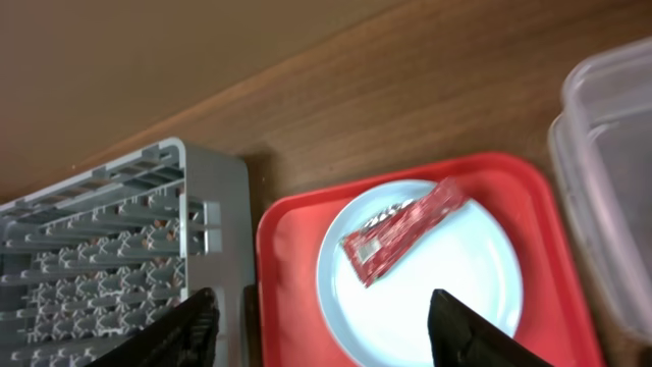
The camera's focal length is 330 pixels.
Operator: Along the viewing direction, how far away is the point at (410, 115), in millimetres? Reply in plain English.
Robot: It's 358 mm away.
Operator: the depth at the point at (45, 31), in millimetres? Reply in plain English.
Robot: The camera is 348 mm from the point at (45, 31).
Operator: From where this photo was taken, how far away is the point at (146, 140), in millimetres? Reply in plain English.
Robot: Roughly 547 mm.
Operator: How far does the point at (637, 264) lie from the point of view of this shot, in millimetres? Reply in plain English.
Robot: Looks like 178 mm.
